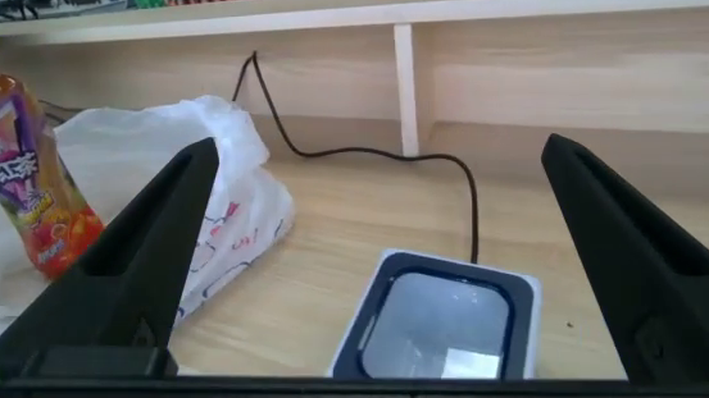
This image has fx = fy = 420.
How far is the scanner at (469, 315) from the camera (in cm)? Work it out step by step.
Actual size ≈ 9.3 cm
Endpoints: (356, 315), (540, 316)
Apparent size = √((540 - 356)² + (316 - 315)²) = 184 px
Depth = focal length × actual size / apparent size = 420 × 9.3 / 184 = 21.2 cm
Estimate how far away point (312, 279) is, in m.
0.340
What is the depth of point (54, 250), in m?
0.366
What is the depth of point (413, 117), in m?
0.459
